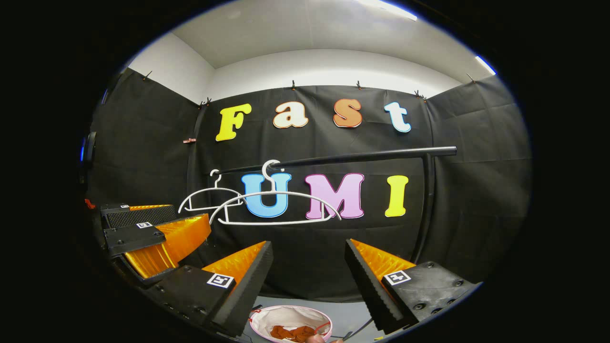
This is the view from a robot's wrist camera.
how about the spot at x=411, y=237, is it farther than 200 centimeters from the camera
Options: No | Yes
No
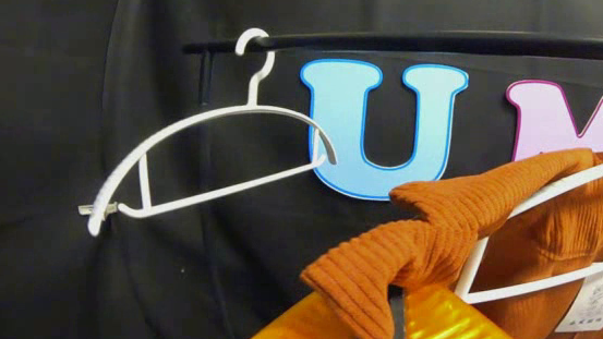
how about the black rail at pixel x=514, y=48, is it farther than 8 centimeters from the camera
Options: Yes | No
Yes
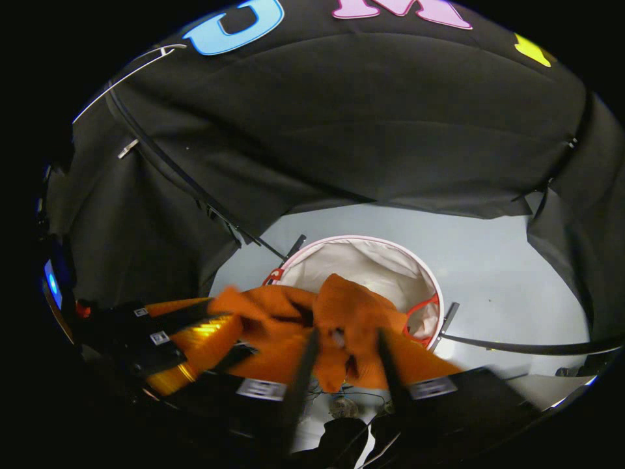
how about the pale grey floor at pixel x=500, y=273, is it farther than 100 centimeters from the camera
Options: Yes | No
No
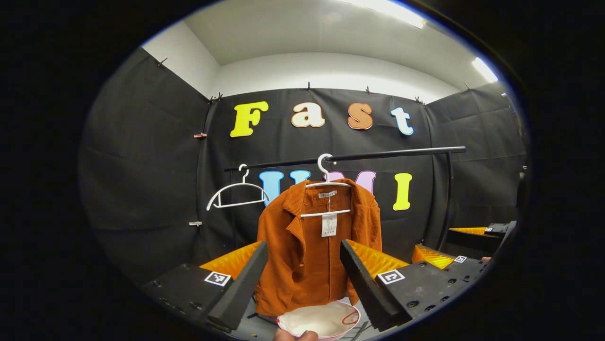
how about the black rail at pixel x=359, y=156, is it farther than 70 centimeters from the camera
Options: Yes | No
No
